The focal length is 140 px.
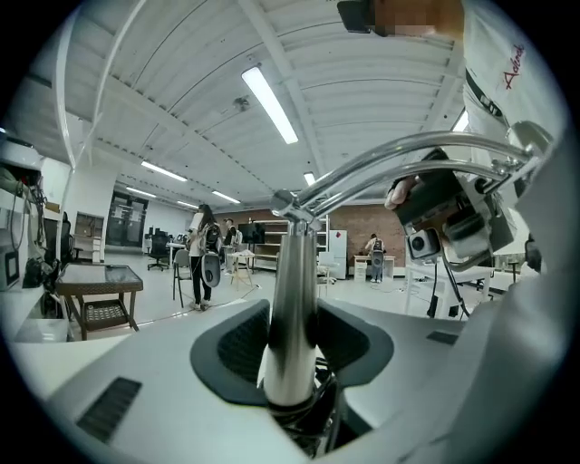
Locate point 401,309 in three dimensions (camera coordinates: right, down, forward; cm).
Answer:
(185.1, 128.7, 164.1)

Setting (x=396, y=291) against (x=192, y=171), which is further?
(x=192, y=171)

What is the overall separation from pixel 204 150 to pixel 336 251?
4.21 metres

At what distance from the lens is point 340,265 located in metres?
3.90

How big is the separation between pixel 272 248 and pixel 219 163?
3.15 meters

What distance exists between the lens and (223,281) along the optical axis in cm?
298.2

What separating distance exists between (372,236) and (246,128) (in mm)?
4501

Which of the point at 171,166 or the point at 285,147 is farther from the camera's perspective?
the point at 171,166

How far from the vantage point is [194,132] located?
1882 millimetres

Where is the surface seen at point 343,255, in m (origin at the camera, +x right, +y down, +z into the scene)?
(1.702, 0.755, 3.905)

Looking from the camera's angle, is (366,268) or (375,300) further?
(366,268)

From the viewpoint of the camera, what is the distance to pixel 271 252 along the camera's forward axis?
15.692ft

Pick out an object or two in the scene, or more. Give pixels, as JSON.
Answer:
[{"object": "steel pole", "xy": [292, 298]}]

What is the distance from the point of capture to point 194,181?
12.666 feet

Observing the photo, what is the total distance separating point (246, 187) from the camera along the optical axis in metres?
4.39

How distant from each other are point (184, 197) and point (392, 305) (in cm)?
697.9

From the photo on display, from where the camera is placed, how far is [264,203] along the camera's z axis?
4.91 m

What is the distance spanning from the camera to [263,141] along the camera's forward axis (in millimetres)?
2327
